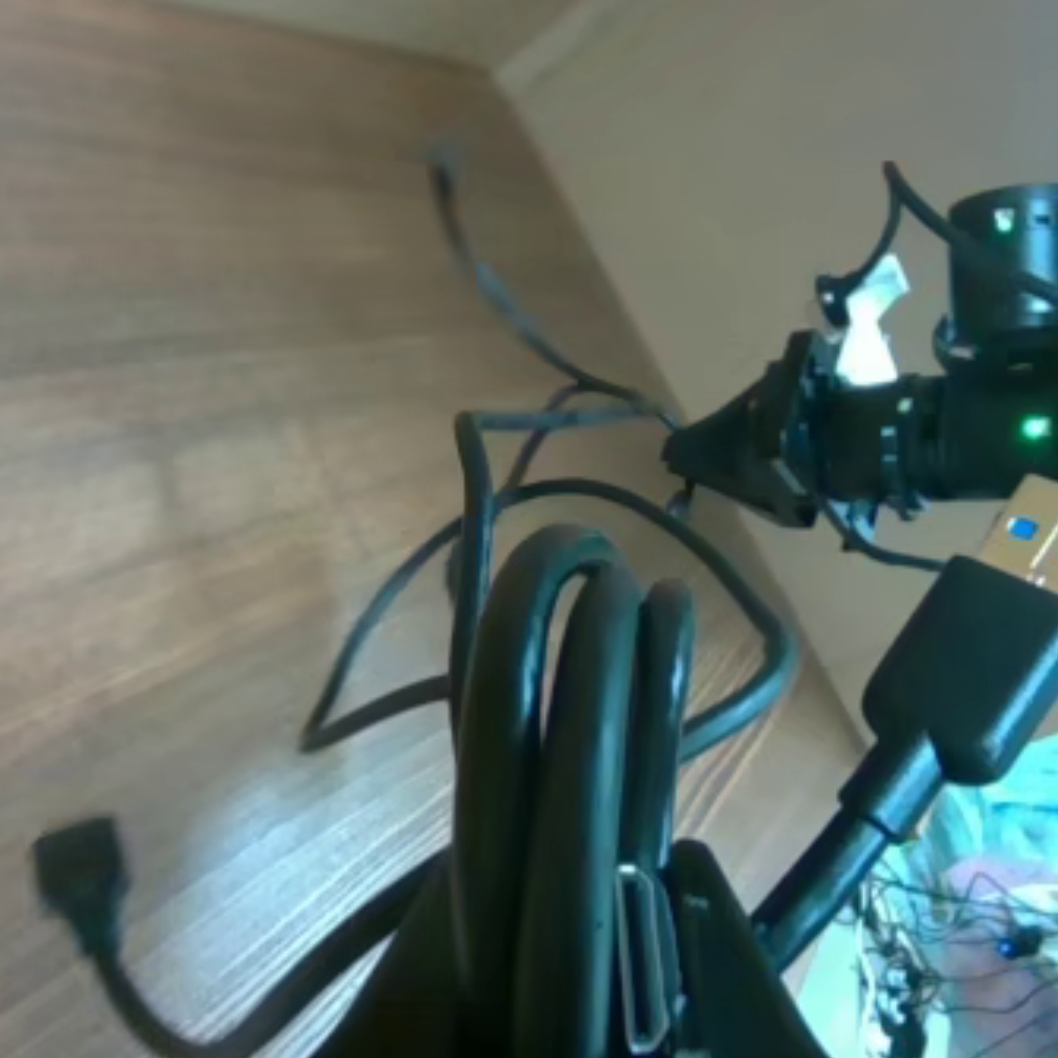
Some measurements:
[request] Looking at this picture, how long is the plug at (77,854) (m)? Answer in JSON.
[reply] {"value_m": 0.050}
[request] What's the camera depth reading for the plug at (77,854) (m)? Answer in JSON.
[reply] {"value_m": 0.391}
